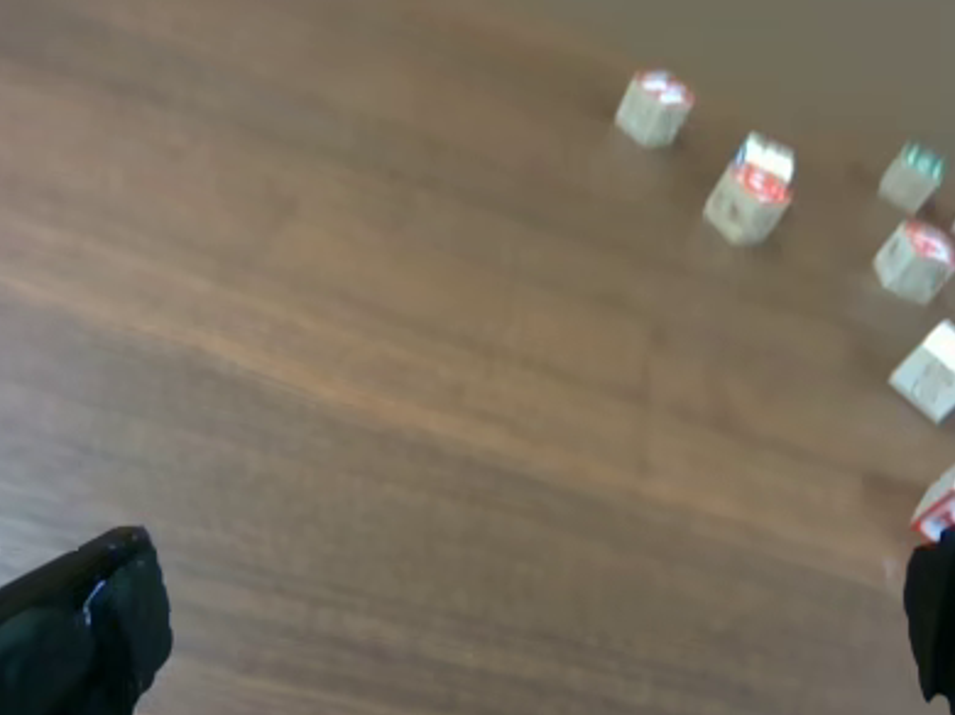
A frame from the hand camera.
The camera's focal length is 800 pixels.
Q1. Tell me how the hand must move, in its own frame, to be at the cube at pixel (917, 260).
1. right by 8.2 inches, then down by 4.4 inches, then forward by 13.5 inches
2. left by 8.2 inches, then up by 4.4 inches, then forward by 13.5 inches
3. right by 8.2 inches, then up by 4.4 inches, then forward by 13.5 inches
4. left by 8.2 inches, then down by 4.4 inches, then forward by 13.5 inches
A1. 1.

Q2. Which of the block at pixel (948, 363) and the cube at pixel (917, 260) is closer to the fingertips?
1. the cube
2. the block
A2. 2.

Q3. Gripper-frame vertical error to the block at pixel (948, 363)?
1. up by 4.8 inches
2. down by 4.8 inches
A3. 2.

